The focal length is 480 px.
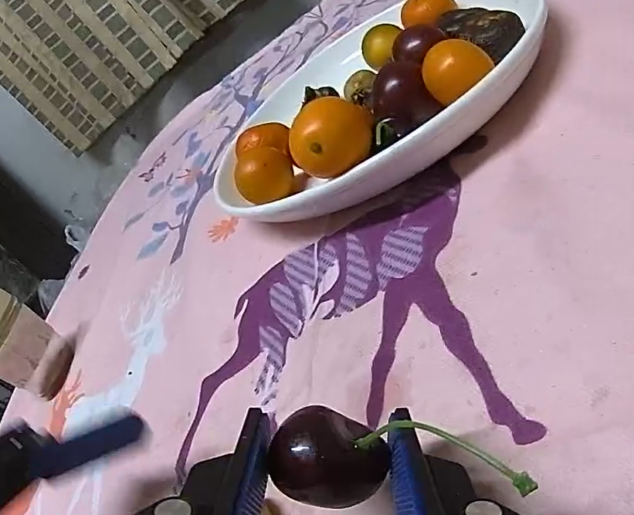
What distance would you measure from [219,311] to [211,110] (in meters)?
0.48

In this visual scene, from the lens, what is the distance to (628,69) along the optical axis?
0.574 ft

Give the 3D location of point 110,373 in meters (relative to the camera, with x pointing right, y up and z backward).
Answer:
(-0.164, -0.088, -0.342)

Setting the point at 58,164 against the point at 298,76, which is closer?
the point at 298,76

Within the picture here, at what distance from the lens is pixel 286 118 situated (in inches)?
15.53

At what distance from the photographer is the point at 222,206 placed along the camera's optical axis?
0.28m

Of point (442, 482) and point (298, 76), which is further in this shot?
point (298, 76)

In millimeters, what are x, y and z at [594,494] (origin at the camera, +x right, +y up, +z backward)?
(68, -57, -91)

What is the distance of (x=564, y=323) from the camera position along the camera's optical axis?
131 millimetres

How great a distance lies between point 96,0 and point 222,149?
0.84 metres

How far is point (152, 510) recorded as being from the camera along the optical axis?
0.07 metres

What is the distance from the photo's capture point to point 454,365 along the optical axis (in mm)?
150

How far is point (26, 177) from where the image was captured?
1.55 meters

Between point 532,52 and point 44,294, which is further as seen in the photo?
point 44,294

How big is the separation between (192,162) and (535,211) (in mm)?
465

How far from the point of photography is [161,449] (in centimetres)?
23.1

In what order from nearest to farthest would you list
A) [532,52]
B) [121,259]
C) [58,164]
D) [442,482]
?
[442,482]
[532,52]
[121,259]
[58,164]

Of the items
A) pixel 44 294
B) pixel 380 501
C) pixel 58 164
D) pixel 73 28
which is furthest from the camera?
pixel 58 164

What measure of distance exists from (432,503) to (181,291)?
0.29 m

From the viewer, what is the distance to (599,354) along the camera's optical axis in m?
0.12

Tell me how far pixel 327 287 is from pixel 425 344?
0.240 ft

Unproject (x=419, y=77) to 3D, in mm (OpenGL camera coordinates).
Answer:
(51, 92, -226)

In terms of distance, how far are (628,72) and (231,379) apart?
9.66 inches
